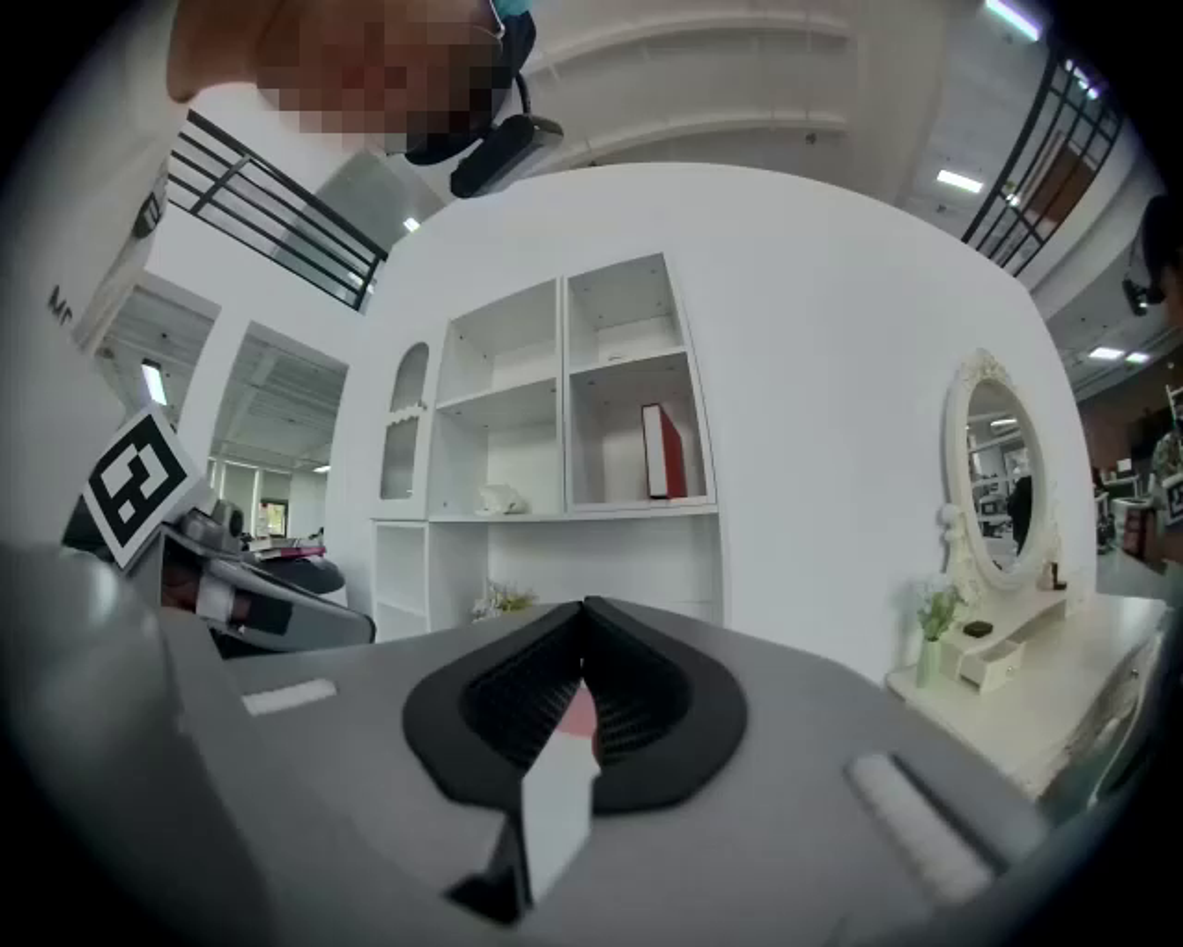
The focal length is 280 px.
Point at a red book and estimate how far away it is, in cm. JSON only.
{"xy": [662, 442], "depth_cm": 48.0}
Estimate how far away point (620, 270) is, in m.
0.639
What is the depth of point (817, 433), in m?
0.594
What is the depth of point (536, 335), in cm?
90.6
